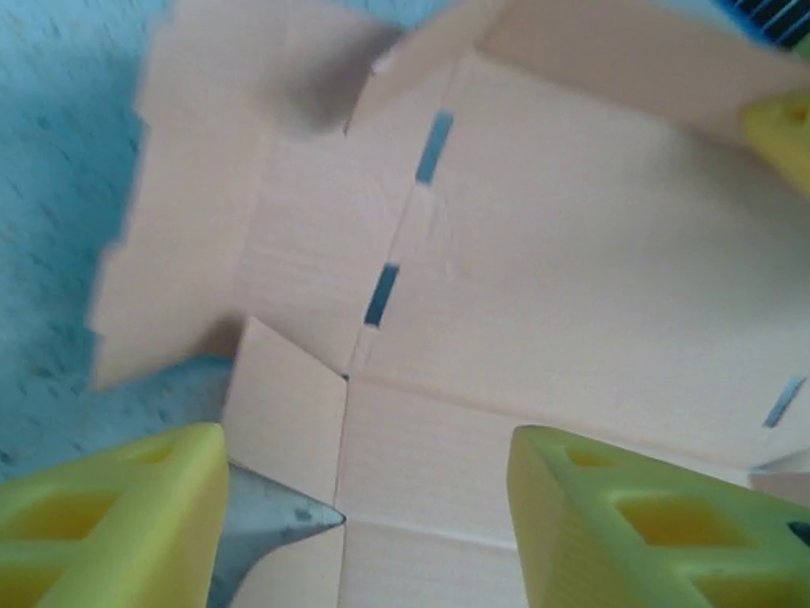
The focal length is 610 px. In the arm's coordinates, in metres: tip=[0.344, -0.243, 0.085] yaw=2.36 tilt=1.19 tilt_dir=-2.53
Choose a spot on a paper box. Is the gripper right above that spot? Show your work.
Paper box: at (575, 249)
Where the gripper would land: (237, 553)
Offset right in the image ≈ 0.076 m
Offset up in the image ≈ 0.078 m
Image right, in the arm's axes = (cos(yaw), sin(yaw)) = (cos(2.36), sin(2.36)) = (-0.710, 0.704)
Image up, in the arm's axes = (-sin(yaw), cos(yaw)) = (-0.704, -0.710)
Move = offset right × image right + offset up × image up = 0.076 × (-0.710, 0.704) + 0.078 × (-0.704, -0.710) = (-0.109, -0.002) m
New position = tip + move = (0.344, -0.243) + (-0.109, -0.002) = (0.235, -0.245) m
Distance to move = √((-0.109)² + (-0.002)²) = 0.109 m
Lined up (within 0.02 m)? 0.109 ≥ 0.02, so no
